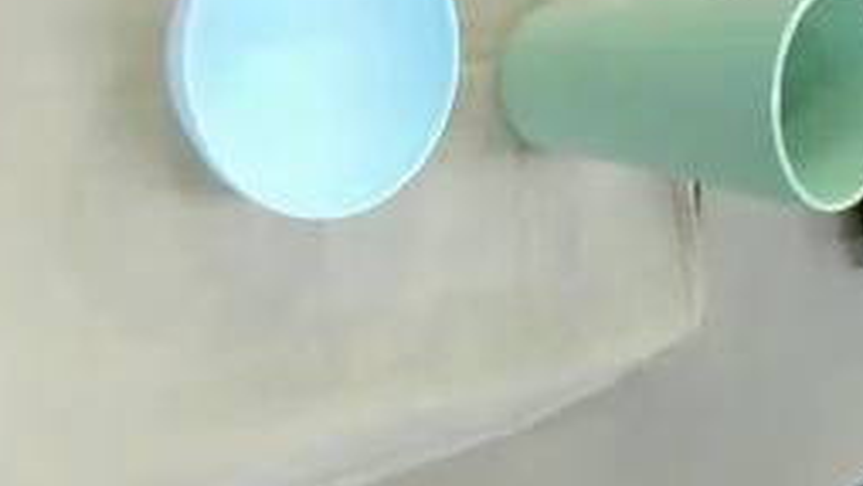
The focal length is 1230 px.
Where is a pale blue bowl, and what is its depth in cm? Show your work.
Position in the image: (317, 15)
Edges: (168, 56), (456, 56)
Span in pixels = 456 - 168 = 288 px
Actual span ≈ 10.9 cm
Depth = focal length · actual span / span in pixels = 1230 · 10.9 / 288 = 46.6 cm
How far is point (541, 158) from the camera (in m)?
0.566
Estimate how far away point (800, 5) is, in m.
0.441
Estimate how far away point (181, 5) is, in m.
0.423
